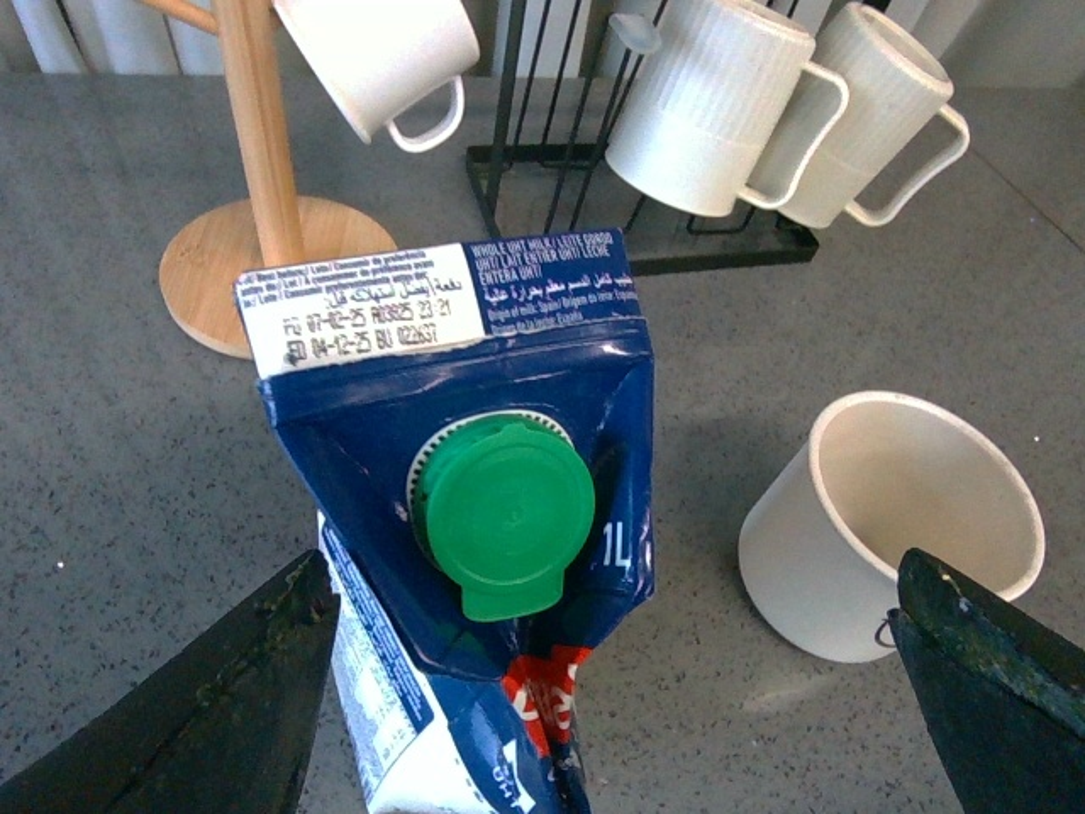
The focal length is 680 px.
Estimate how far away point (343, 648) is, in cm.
20.3
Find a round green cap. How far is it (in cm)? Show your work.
Location: (502, 504)
Edge pixels: (460, 428), (559, 598)
Size in the image = √((559 − 460)² + (598 − 428)²) = 197 px
Real size ≈ 3.5 cm
Distance from the camera = focal length × real size ÷ size in the image = 680 × 3.5 ÷ 197 = 12.1 cm
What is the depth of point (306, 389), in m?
0.107
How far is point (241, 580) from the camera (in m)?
0.279
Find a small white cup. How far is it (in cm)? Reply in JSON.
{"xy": [890, 475], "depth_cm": 31.7}
